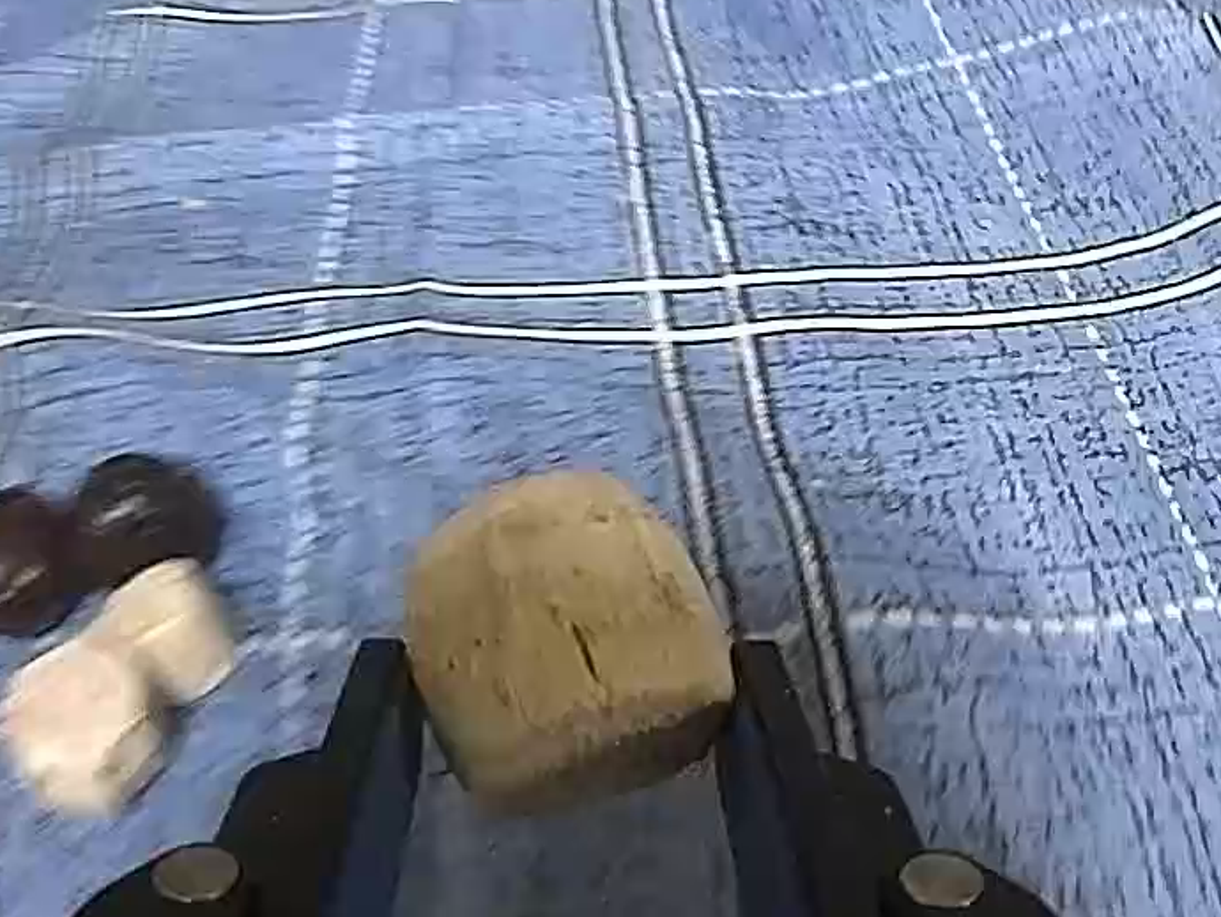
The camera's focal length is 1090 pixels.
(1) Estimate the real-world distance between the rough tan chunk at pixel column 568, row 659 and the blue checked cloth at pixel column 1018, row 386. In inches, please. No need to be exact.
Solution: 5 in
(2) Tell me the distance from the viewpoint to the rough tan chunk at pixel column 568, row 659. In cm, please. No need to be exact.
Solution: 10 cm
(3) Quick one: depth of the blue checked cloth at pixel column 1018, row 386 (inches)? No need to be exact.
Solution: 8 in
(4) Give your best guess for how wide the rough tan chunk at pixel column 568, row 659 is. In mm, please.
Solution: 32 mm
